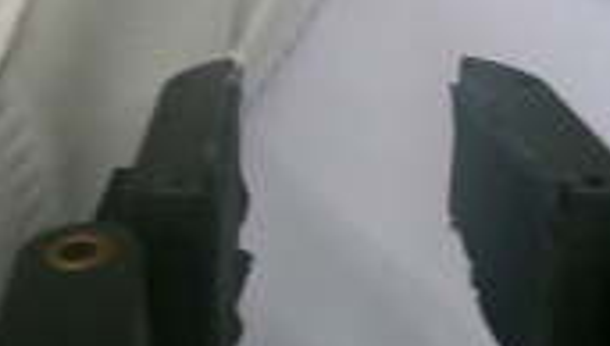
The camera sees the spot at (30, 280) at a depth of 6.8 cm.
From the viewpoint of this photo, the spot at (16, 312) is 6.4 cm away.
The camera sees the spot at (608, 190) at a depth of 7.3 cm.
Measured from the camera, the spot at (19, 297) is 6.5 cm away.
